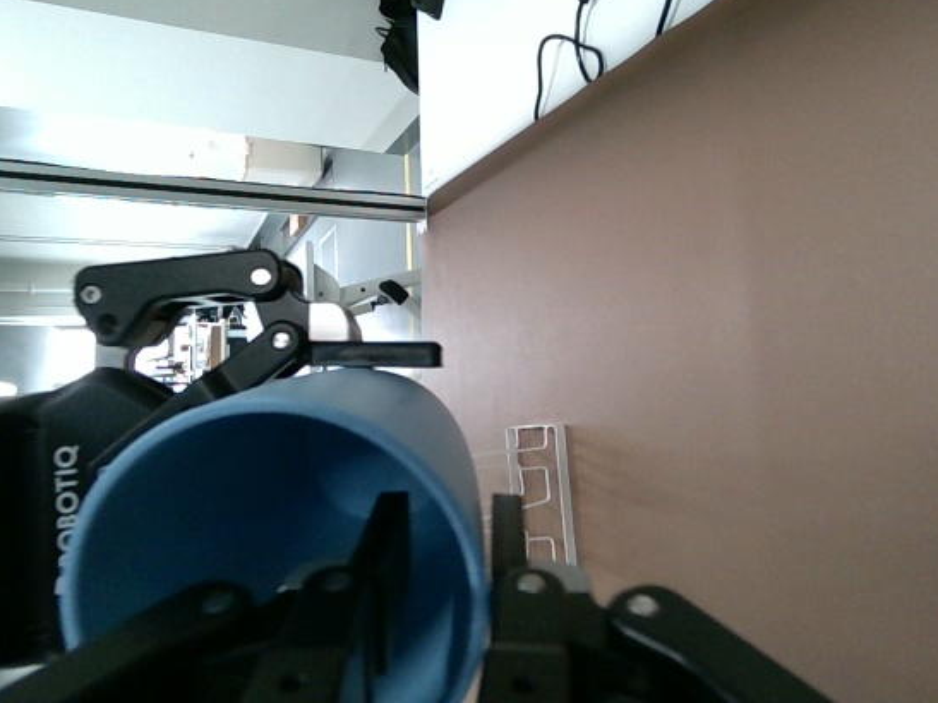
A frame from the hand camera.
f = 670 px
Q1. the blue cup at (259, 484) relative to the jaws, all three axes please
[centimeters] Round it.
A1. 5 centimeters to the left, 1 centimeter up, 2 centimeters forward.

